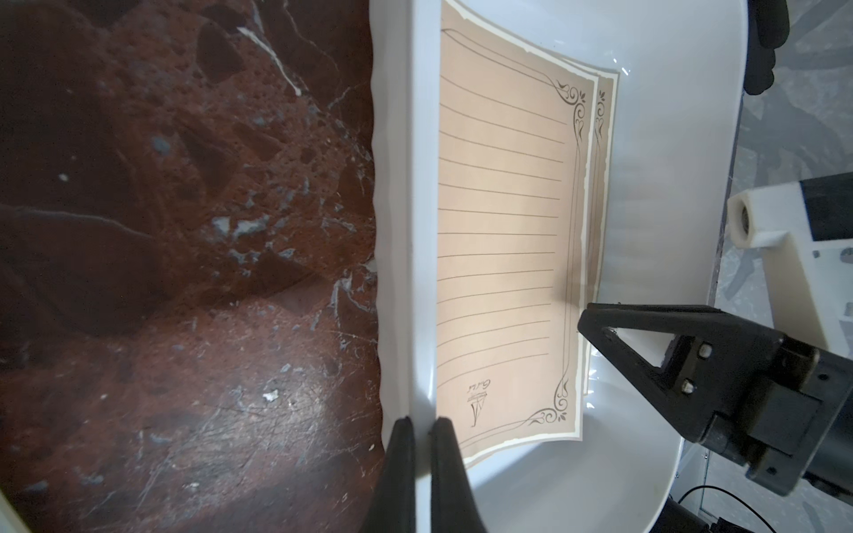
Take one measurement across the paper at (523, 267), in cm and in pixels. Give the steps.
True size ≈ 25.7 cm
Edges: (520, 443), (529, 44)
Apparent size = sqrt((529 - 520)^2 + (443 - 44)^2) = 399 px
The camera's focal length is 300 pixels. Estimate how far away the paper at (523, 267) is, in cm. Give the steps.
Distance from the camera = focal length * true size / apparent size = 300 * 25.7 / 399 = 19.3 cm
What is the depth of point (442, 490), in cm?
6.6
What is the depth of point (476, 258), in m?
0.181
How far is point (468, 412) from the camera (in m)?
0.197
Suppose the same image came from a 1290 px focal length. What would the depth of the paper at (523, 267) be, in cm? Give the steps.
Distance from the camera = focal length * true size / apparent size = 1290 * 25.7 / 399 = 83.1 cm
